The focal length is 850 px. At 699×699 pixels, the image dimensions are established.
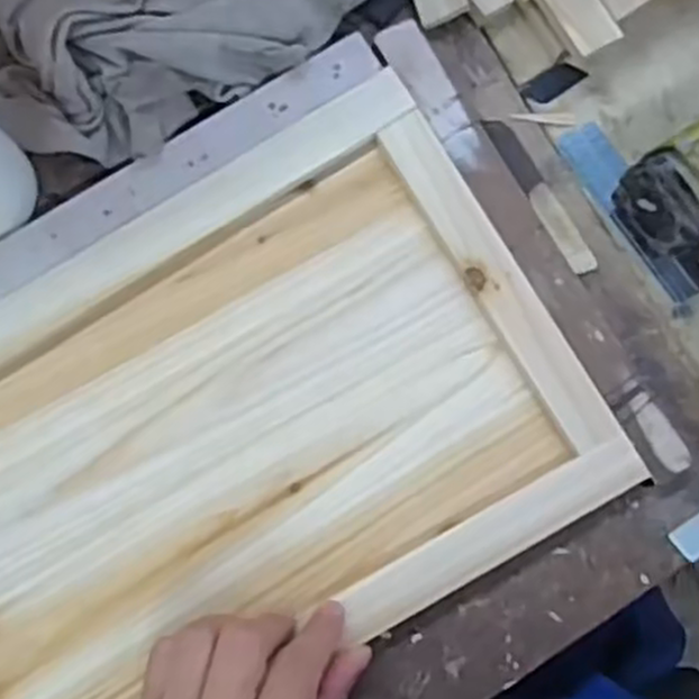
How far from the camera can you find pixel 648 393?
447mm

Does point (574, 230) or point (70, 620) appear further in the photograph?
point (574, 230)

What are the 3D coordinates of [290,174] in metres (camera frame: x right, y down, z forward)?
(-0.030, -0.091, 0.456)

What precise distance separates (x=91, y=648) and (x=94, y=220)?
0.210 metres

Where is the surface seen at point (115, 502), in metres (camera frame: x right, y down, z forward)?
(-0.113, 0.076, 0.420)

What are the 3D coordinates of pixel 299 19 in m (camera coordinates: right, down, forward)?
(-0.025, -0.173, 0.462)

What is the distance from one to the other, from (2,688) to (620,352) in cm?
35.0

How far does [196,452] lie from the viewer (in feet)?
1.413

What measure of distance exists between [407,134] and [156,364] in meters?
0.179

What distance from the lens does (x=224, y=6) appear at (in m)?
0.441

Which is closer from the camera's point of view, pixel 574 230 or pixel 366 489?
pixel 366 489

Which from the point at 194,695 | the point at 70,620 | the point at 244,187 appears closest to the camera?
the point at 194,695

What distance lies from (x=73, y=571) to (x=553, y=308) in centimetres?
27.5

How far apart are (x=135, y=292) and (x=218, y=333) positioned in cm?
4.7

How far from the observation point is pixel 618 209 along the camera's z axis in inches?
19.04

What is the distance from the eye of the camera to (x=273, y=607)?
0.418 m

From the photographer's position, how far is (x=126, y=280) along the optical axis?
444 millimetres

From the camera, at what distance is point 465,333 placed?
45.1 cm

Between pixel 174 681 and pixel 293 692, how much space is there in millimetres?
51

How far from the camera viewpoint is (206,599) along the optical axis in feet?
1.369

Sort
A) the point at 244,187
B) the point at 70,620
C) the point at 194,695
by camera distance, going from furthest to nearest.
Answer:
the point at 244,187
the point at 70,620
the point at 194,695

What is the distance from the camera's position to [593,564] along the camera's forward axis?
0.445 meters
